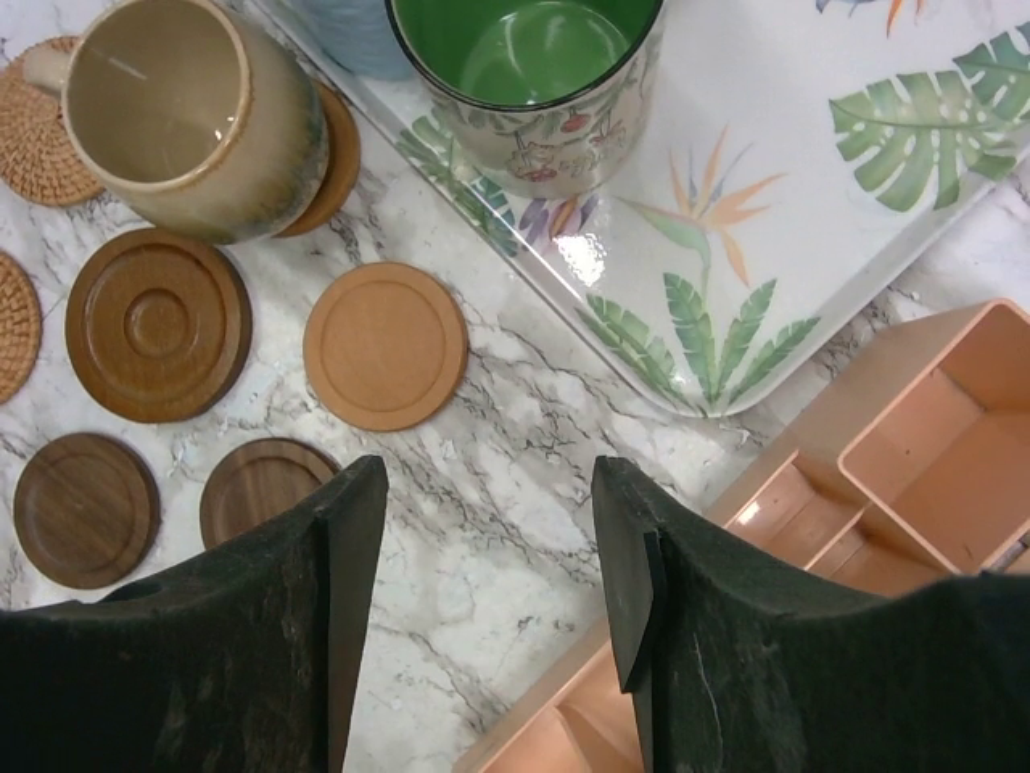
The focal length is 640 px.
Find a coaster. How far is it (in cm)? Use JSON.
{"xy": [158, 306], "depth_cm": 35.5}
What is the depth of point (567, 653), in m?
0.33
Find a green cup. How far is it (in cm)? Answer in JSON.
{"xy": [541, 84], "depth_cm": 31.7}
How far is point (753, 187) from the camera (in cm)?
31.3
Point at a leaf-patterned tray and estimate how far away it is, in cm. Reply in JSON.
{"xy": [824, 132], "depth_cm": 30.9}
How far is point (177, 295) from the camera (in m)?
0.35
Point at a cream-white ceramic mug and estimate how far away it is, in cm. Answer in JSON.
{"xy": [195, 116], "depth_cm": 32.6}
